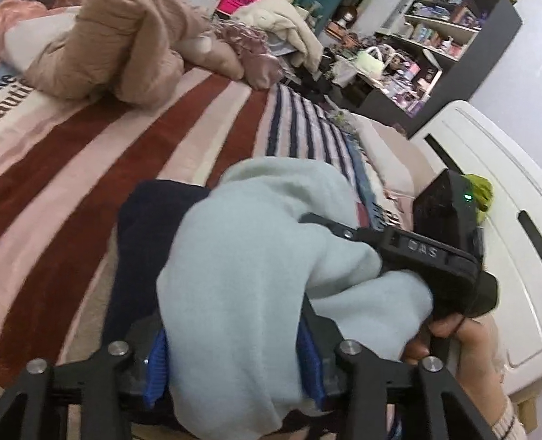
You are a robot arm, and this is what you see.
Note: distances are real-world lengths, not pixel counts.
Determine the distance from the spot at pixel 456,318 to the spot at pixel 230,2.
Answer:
roughly 281.5 cm
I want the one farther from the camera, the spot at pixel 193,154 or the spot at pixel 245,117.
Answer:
the spot at pixel 245,117
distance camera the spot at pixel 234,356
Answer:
roughly 8.3 cm
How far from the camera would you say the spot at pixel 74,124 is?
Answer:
roughly 37.1 cm
